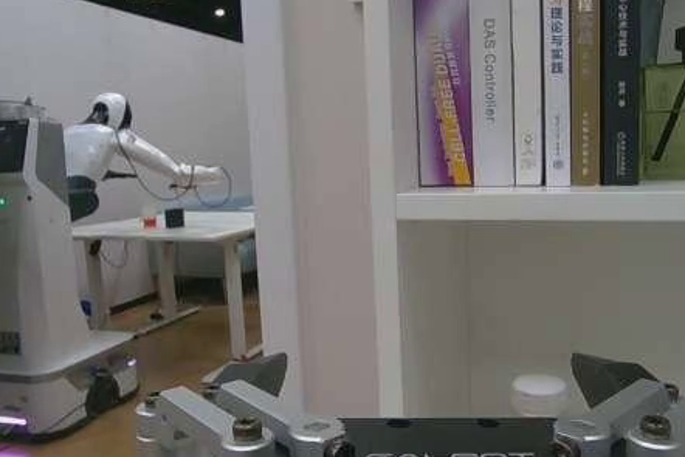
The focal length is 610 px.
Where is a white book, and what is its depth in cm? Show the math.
Pixel: (492, 65)
Endpoints: (471, 69), (512, 68)
Size in the image = √((512 − 471)² + (69 − 68)²) = 41 px
True size ≈ 3.0 cm
Depth = focal length × true size / size in the image = 610 × 3.0 / 41 = 44.6 cm
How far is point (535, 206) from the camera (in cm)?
40.1
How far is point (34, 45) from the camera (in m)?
3.854
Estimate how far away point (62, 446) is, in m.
2.387
